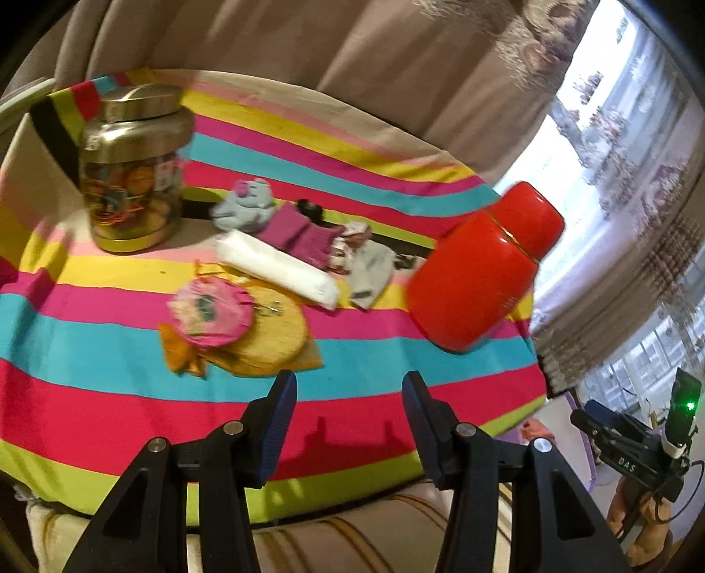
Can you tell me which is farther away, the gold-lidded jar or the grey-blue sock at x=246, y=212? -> grey-blue sock
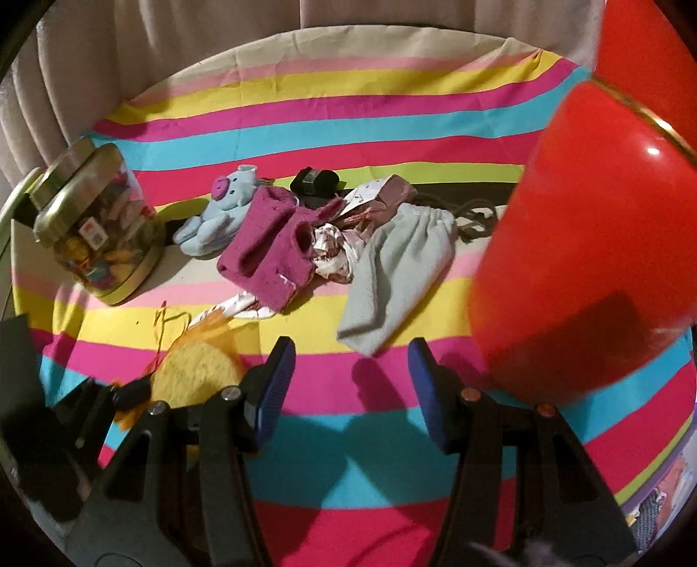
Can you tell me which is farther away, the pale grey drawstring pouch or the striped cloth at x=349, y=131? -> striped cloth
